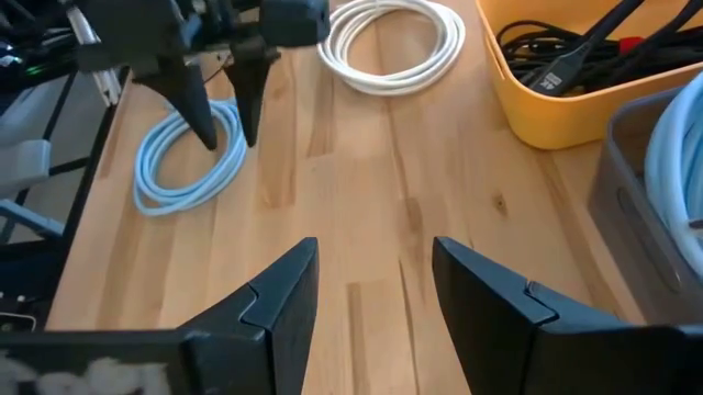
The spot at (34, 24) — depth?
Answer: approx. 23.7 inches
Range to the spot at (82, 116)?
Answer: approx. 74.4 inches
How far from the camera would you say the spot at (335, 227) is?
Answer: approx. 12.1 inches
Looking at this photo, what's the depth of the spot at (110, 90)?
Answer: approx. 19.6 inches
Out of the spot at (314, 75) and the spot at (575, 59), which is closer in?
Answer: the spot at (575, 59)
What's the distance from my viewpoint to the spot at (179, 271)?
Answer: approx. 13.2 inches
